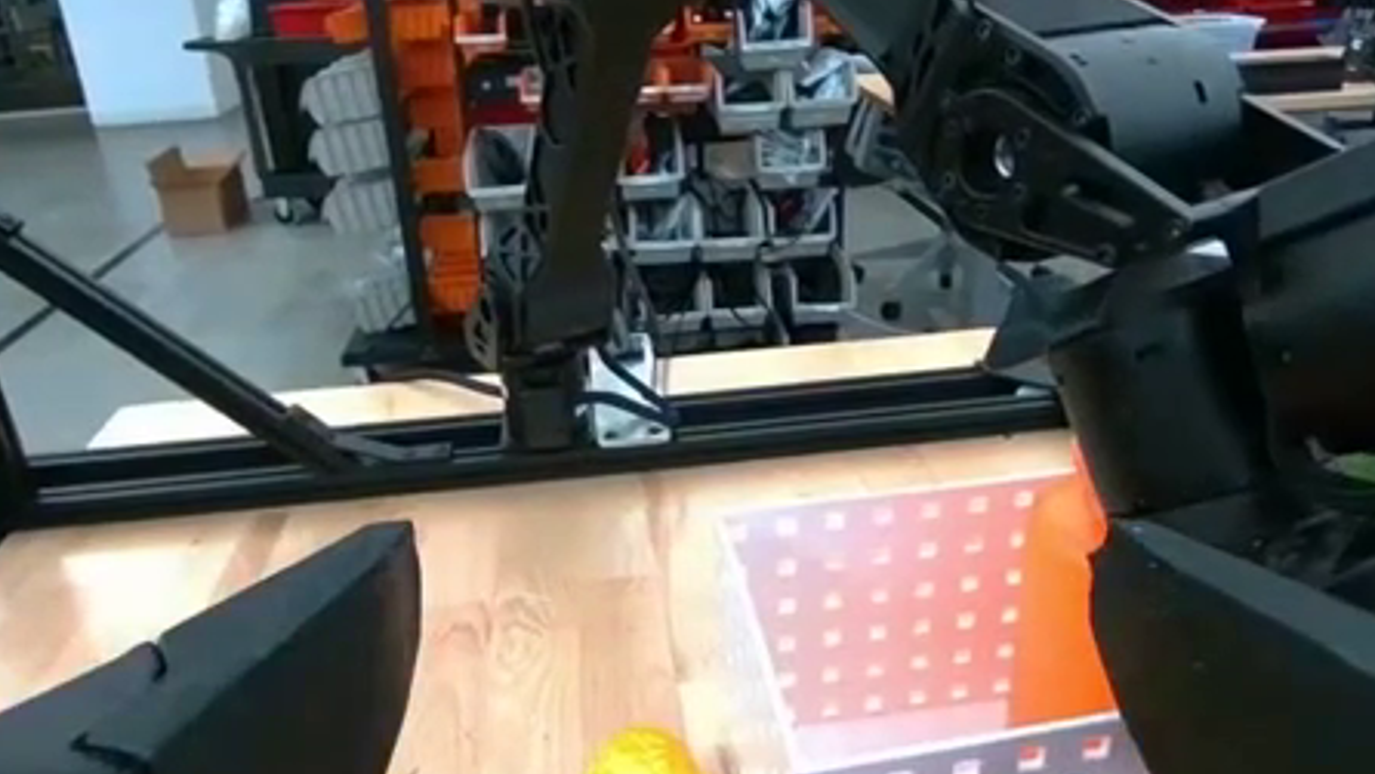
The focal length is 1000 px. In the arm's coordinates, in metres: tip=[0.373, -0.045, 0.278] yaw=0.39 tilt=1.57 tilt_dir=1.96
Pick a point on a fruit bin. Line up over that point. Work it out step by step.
Fruit bin: at (867, 679)
Going straight down, the gripper lands: below the picture
Gap right in the picture ≈ 0.070 m
Gap up in the picture ≈ 0.280 m
Picture right, in the arm's axes = (cos(yaw), sin(yaw)) = (cos(0.39), sin(0.39)) = (0.925, 0.380)
Picture up, in the arm's axes = (-sin(yaw), cos(yaw)) = (-0.380, 0.925)
Move = gap right * picture right + gap up * picture up = 0.070 * (0.925, 0.380) + 0.280 * (-0.380, 0.925) = (-0.042, 0.286) m
Goal = tip + move = (0.373, -0.045) + (-0.042, 0.286) = (0.331, 0.241) m
Distance to move = sqrt((-0.042)^2 + 0.286^2) = 0.289 m
Lined up to begin with (within 0.02 m)? 0.289 >= 0.02, so no
